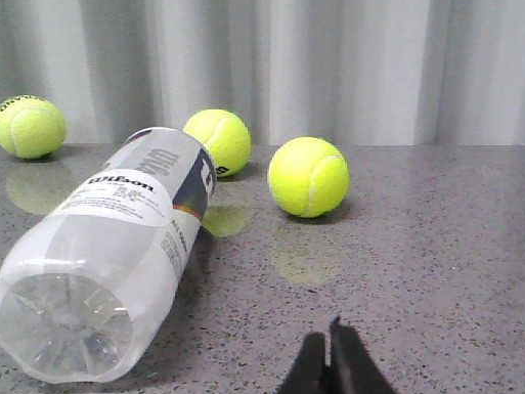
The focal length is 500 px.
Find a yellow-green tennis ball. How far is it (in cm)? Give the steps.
Position in the image: (31, 123)
Edge pixels: (32, 95), (32, 158)
Apparent size = 158 − 95 = 63 px
Real size ≈ 6.6 cm
Distance = focal length × real size ÷ apparent size = 500 × 6.6 ÷ 63 = 52.4 cm
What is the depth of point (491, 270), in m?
0.354
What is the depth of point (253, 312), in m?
0.295
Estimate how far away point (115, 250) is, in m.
0.227
